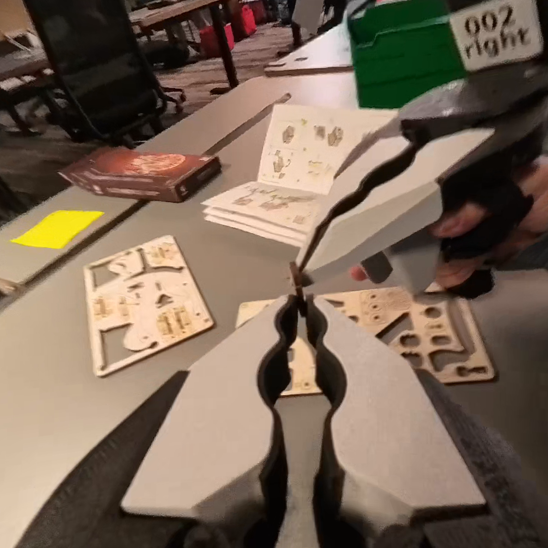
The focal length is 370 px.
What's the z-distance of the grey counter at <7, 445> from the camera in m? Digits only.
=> 0.242
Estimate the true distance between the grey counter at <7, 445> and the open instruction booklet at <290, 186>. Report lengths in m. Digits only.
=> 0.351
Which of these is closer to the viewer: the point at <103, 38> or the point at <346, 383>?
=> point at <346, 383>
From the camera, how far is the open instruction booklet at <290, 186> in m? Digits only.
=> 0.449
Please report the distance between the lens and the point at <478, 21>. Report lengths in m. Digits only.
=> 0.195
